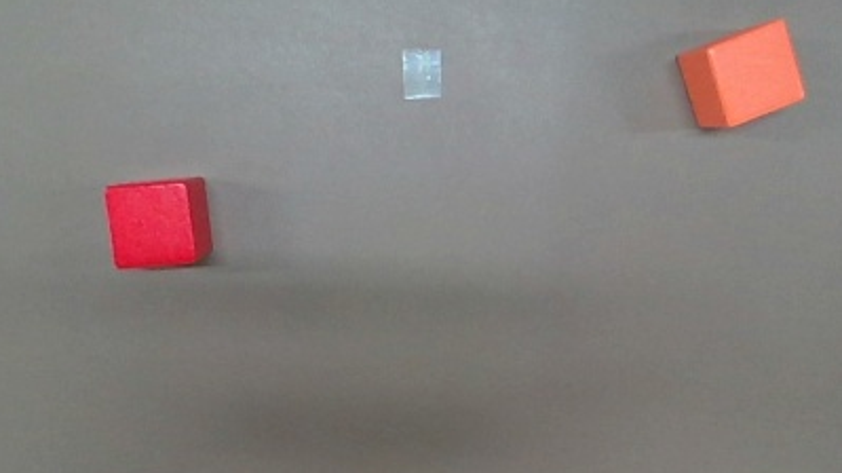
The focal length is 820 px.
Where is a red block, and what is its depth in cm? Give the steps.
Position in the image: (159, 220)
Opposite edges: (111, 229), (207, 218)
Apparent size = √((207 − 111)² + (229 − 218)²) = 97 px
True size ≈ 5.7 cm
Distance from the camera = focal length × true size / apparent size = 820 × 5.7 / 97 = 48.2 cm
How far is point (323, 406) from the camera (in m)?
0.562
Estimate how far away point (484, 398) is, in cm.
56.4
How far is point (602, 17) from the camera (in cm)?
51.2
